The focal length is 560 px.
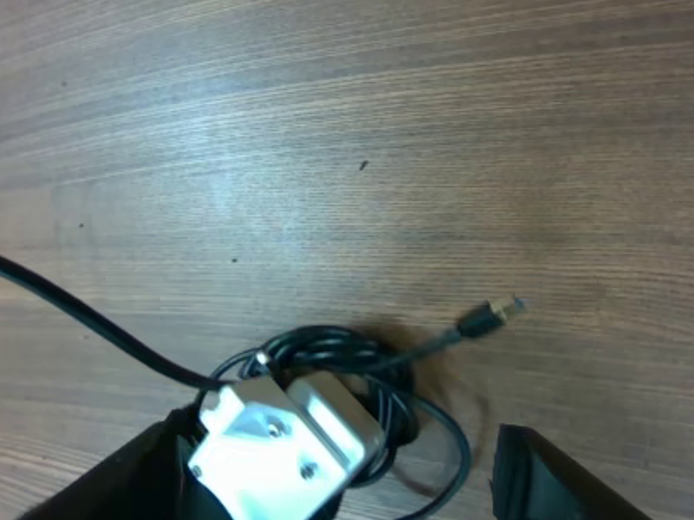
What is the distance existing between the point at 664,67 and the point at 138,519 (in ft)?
0.974

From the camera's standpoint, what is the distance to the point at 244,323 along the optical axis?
1.256 ft

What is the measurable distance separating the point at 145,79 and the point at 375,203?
0.661ft

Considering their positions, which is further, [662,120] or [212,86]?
[212,86]

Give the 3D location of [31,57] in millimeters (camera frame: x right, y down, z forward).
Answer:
(-258, -166, 446)

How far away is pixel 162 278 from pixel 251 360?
10.1cm

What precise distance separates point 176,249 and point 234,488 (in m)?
0.214

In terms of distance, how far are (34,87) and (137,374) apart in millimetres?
249

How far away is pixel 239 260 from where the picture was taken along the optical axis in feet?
1.247

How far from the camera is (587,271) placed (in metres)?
0.292

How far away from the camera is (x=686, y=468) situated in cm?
28.2

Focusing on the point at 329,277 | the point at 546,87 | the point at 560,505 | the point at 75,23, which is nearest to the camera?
the point at 560,505

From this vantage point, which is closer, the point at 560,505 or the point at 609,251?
the point at 560,505

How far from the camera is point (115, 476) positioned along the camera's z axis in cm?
7.2

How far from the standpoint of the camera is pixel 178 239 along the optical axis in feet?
1.312

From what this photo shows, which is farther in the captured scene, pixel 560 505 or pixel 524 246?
pixel 524 246

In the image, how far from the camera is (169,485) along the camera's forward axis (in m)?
0.090

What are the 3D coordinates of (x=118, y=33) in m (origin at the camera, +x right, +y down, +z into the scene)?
(-0.170, -0.169, 0.406)

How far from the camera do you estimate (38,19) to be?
0.438 metres

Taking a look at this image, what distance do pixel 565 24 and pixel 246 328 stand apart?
0.881 feet

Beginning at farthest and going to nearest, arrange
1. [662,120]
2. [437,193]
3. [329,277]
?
[329,277] → [437,193] → [662,120]

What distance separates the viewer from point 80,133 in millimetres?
430

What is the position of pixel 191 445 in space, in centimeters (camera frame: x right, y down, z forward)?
(-7.0, 8.4, 25.0)
